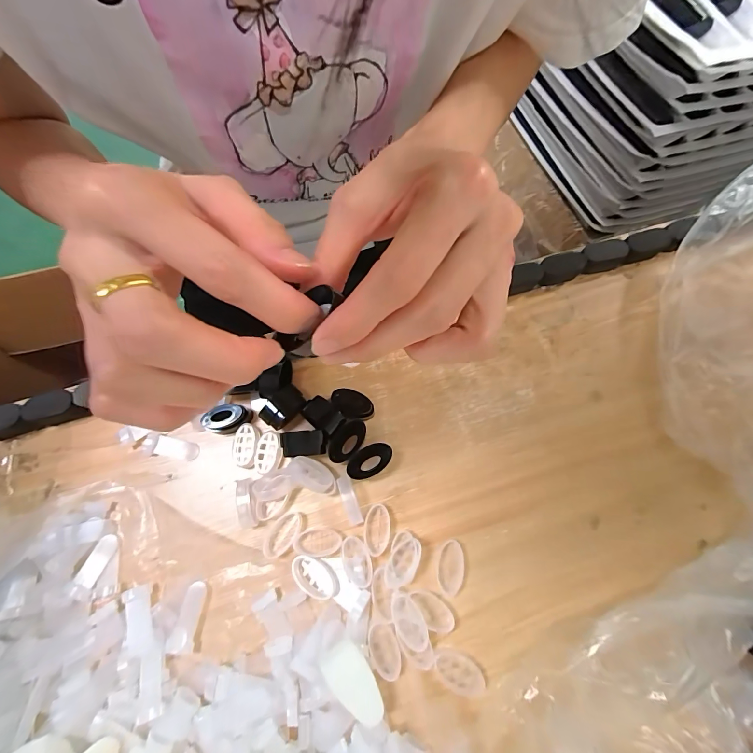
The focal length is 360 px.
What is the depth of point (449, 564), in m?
0.236
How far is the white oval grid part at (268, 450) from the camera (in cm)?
26.4
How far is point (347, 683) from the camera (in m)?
0.206
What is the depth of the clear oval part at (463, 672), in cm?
22.0
